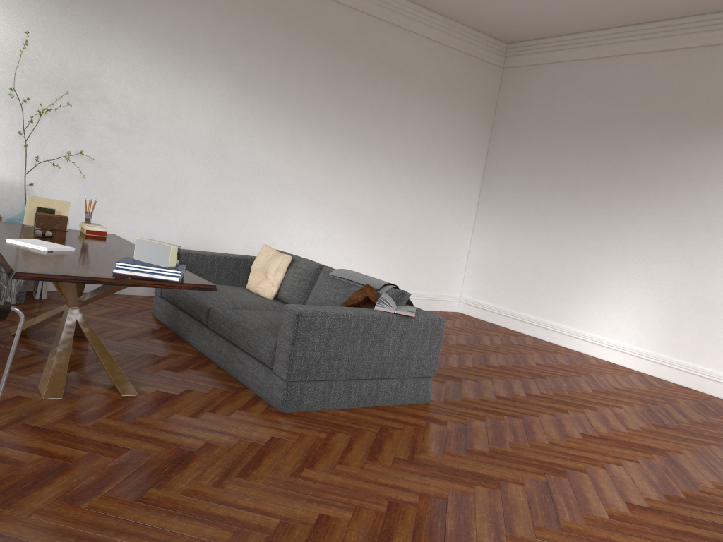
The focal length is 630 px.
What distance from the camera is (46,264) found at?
3.26 meters

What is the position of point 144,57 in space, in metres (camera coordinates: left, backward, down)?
(2.19, -6.30, -2.29)

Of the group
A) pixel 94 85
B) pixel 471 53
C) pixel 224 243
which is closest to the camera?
pixel 94 85

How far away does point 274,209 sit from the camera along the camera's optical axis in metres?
7.47

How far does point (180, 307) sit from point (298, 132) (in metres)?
3.02

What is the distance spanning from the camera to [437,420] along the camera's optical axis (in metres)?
4.19

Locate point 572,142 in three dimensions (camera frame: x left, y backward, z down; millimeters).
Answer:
(-2732, -8115, -1839)

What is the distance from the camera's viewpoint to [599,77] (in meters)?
7.86

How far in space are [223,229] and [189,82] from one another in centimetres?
161

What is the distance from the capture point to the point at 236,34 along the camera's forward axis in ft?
22.3

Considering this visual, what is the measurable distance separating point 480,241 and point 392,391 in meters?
5.39

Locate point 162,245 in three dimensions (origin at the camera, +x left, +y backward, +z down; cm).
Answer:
(110, -346, -22)

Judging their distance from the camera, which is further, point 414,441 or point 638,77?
point 638,77

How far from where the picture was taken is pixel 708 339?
260 inches

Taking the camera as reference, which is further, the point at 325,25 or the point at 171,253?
the point at 325,25

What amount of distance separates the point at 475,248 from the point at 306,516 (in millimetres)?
7177

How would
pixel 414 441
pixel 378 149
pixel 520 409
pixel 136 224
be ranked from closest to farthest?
pixel 414 441
pixel 520 409
pixel 136 224
pixel 378 149

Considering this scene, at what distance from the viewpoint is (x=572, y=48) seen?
8.15 m

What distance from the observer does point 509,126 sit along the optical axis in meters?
8.99

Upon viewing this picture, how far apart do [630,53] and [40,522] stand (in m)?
7.73

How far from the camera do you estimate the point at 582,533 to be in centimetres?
290

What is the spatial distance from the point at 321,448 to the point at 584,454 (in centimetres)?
177

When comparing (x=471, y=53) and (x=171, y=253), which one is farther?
(x=471, y=53)
